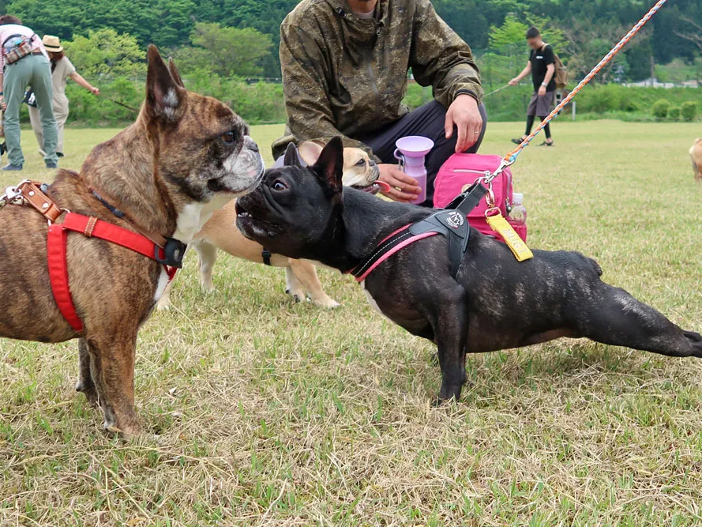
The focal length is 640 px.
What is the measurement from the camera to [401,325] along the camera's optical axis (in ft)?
8.62

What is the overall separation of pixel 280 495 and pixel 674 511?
1.14m

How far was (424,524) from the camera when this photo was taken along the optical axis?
1818 mm

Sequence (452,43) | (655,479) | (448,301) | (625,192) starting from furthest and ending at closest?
1. (625,192)
2. (452,43)
3. (448,301)
4. (655,479)

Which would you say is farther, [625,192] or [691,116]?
[691,116]

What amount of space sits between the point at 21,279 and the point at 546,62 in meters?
15.7

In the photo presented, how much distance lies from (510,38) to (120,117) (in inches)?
1928

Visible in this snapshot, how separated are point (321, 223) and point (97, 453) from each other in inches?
44.8

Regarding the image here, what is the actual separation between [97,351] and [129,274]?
28 cm

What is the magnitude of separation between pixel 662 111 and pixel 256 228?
124 ft

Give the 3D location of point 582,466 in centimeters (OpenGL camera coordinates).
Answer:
(75, -65, -205)

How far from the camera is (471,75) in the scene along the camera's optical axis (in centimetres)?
408

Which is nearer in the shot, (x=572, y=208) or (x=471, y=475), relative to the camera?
(x=471, y=475)

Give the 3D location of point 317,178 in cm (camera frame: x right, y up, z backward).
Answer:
(-13, 33, -248)

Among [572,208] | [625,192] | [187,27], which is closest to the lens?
[572,208]

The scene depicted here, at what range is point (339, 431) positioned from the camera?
2305 mm

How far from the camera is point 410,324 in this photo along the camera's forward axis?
258cm

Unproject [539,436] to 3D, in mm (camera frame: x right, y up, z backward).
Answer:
(669, -613, -2256)

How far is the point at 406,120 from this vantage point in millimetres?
4409

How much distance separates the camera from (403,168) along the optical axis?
160 inches

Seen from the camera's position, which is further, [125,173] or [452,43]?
[452,43]

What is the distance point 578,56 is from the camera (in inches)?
2512

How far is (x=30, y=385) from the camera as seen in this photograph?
2.70 meters
